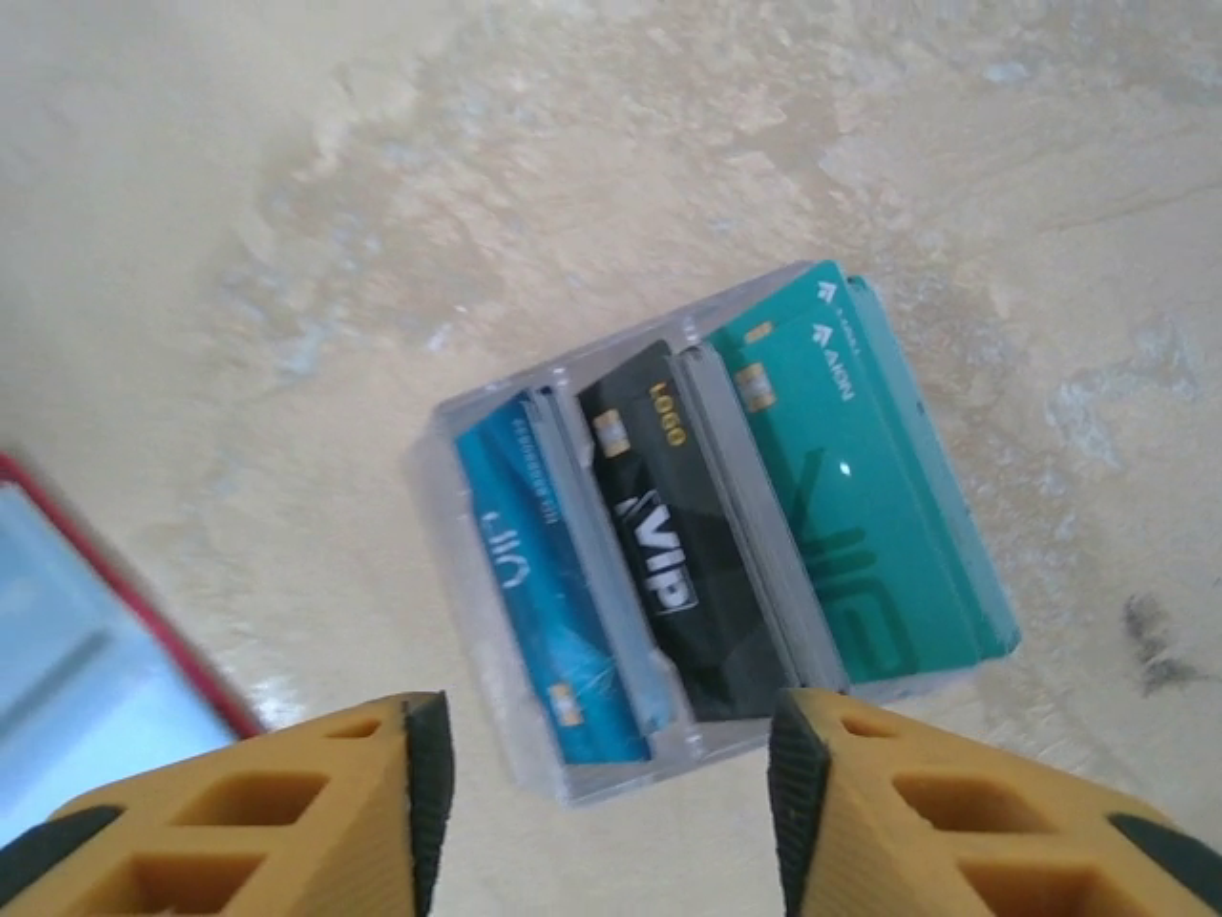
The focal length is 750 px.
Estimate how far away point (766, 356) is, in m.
0.18
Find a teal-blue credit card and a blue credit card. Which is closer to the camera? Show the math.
Teal-blue credit card: at (909, 593), depth ~ 16.6 cm
Blue credit card: at (520, 516), depth ~ 19.3 cm
Comparison: 16.6 < 19.3
Closer: teal-blue credit card
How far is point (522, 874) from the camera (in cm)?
21.5
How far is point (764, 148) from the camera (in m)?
0.25
